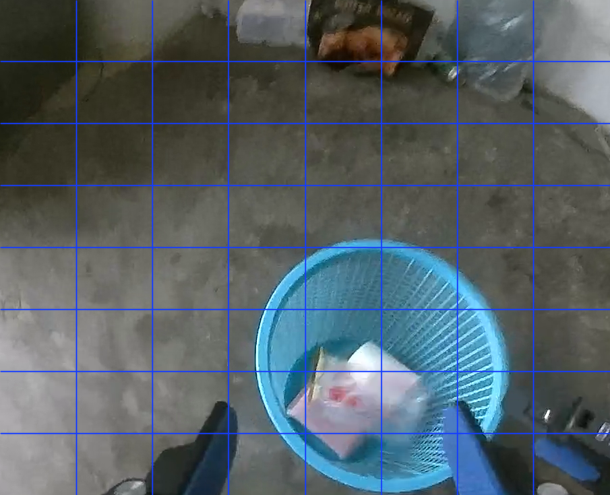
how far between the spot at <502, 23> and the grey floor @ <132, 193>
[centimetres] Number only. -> 93.4
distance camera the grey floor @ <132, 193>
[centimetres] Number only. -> 66.8
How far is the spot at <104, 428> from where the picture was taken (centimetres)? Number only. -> 45.8
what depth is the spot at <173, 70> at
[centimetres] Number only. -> 88.5
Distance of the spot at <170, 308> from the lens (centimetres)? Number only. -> 56.5
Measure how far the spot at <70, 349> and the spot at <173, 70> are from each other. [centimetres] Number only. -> 67.3
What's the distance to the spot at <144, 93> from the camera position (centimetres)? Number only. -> 82.5
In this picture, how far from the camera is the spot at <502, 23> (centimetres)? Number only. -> 85.7
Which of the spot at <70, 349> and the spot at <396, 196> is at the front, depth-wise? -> spot at <70, 349>
